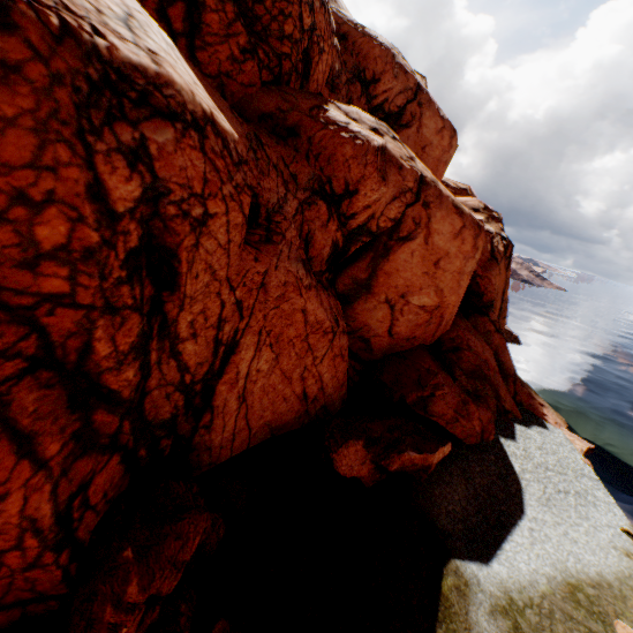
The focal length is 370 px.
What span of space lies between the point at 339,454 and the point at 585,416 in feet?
102

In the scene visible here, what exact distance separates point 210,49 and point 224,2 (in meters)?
1.66

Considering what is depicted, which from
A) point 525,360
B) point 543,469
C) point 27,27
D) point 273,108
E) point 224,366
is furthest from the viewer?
point 525,360

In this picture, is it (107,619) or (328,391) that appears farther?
(328,391)

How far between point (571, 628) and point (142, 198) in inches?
738

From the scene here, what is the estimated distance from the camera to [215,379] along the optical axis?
12046mm

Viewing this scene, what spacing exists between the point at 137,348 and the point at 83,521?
392cm

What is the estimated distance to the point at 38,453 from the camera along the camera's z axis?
6961 millimetres

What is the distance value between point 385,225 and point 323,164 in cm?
458

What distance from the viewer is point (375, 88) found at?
88.9 feet

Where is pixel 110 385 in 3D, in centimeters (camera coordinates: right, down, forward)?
(-420, 139, 756)

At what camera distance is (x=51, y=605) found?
8.13 m

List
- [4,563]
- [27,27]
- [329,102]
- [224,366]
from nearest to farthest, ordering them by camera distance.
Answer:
[27,27]
[4,563]
[224,366]
[329,102]

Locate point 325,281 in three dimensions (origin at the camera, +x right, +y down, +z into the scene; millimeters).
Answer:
(438, -1674, 17493)

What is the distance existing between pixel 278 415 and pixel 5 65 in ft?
41.6

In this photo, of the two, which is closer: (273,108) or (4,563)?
(4,563)

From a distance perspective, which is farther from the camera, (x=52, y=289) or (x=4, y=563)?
(x=4, y=563)

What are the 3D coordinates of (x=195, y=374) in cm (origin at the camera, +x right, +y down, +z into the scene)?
(-363, 171, 1114)

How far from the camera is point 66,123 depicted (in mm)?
5837

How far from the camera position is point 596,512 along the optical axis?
1999cm

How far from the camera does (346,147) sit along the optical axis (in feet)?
52.0

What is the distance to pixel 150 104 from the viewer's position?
707 cm

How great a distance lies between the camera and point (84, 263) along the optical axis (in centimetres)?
634
